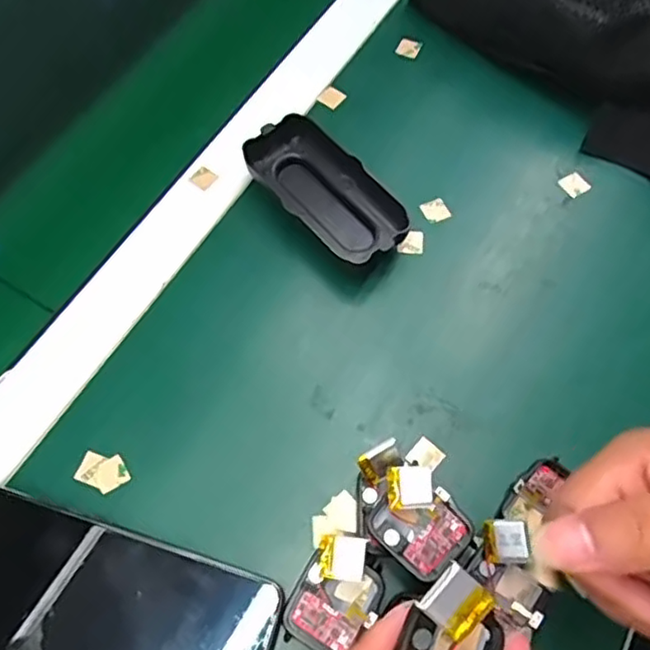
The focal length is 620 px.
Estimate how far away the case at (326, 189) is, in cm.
38.2
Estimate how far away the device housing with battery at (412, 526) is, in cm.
30.0
